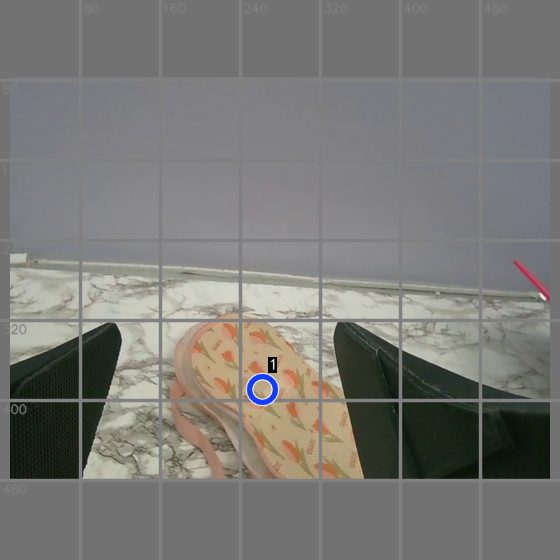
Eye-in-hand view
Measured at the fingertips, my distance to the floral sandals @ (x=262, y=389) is 36.7 centimetres.
